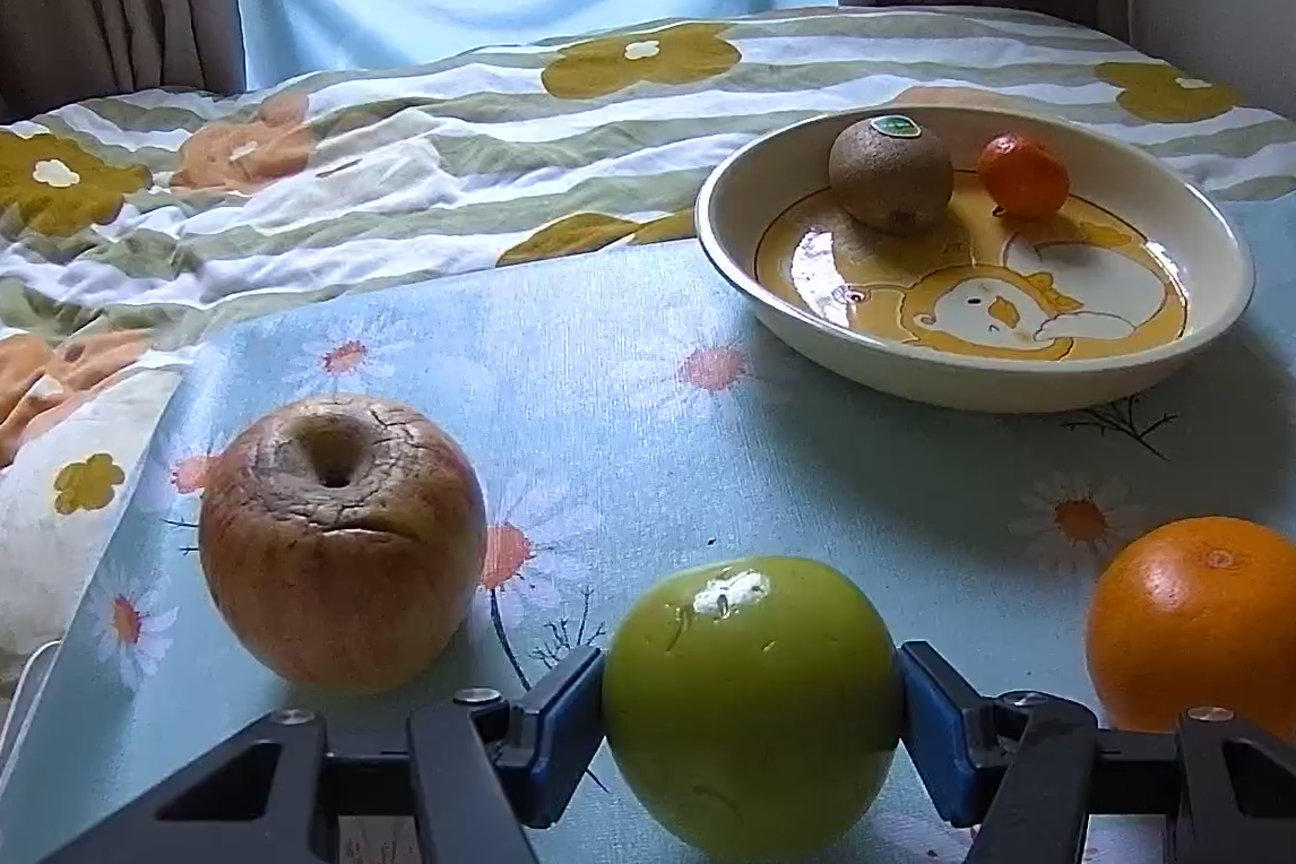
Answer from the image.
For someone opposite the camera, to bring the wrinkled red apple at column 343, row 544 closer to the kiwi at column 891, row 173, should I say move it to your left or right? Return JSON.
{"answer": "left"}
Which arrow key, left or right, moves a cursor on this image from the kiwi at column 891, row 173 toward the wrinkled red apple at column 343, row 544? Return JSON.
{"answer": "left"}
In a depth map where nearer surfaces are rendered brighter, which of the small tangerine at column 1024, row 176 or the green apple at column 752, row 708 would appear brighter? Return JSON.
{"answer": "the green apple"}
